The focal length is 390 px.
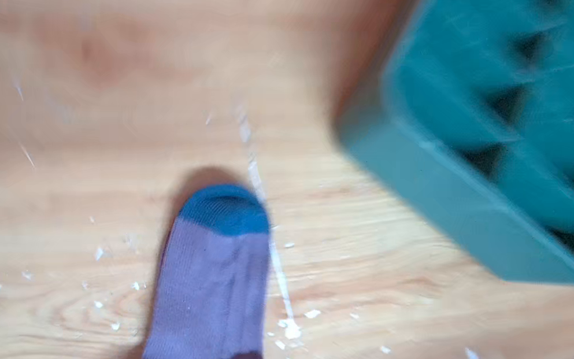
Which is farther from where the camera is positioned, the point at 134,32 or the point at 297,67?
the point at 297,67

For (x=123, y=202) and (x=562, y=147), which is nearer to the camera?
(x=123, y=202)

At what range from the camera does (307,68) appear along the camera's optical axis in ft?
1.154

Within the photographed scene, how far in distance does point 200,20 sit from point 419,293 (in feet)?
0.914

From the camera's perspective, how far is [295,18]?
35.8cm

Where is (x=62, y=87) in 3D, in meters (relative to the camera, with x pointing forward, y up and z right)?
(0.258, 0.062, -0.159)

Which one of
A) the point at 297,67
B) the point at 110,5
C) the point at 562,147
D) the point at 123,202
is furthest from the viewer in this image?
the point at 562,147

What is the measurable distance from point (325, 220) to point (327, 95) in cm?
10.3

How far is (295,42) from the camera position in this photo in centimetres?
35.3

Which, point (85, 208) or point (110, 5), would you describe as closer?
point (85, 208)

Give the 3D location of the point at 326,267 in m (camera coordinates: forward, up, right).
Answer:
(0.315, -0.067, 0.030)

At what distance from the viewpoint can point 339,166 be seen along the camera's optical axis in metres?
0.342

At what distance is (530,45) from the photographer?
39.1cm

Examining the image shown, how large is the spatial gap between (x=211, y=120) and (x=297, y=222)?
10.1cm

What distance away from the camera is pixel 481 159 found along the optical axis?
1.134 ft

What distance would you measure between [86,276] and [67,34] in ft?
0.536

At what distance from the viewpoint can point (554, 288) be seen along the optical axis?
1.359 feet

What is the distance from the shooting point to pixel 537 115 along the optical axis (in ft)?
1.234

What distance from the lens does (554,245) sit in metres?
0.297

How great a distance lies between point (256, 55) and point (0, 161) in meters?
0.209

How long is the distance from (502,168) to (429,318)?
12.5 centimetres

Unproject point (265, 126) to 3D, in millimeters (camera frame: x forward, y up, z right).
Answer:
(321, 39, -20)

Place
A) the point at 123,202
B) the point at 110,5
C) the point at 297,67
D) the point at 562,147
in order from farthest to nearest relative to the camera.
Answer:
the point at 562,147 > the point at 297,67 > the point at 110,5 > the point at 123,202
